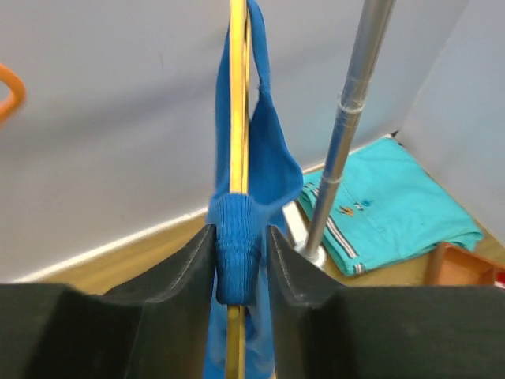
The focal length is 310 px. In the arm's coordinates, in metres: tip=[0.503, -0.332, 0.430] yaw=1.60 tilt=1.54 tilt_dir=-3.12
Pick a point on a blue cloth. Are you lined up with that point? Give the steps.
Blue cloth: pixel (241, 217)
Spot straight below the gripper: (241, 232)
Gap right in the picture ≈ 0.000 m
Gap up in the picture ≈ 0.002 m
Picture right, in the arm's axes = (cos(yaw), sin(yaw)) = (cos(1.60), sin(1.60)) = (-0.029, 1.000)
Picture up, in the arm's axes = (-sin(yaw), cos(yaw)) = (-1.000, -0.029)
Move = gap right * picture right + gap up * picture up = 0.000 * (-0.029, 1.000) + 0.002 * (-1.000, -0.029) = (-0.002, 0.000) m
Goal = tip + move = (0.503, -0.332) + (-0.002, 0.000) = (0.501, -0.332) m
Length of the move = sqrt((-0.002)^2 + 0.000^2) = 0.002 m
Lined up (within 0.02 m)? 0.002 < 0.02, so yes
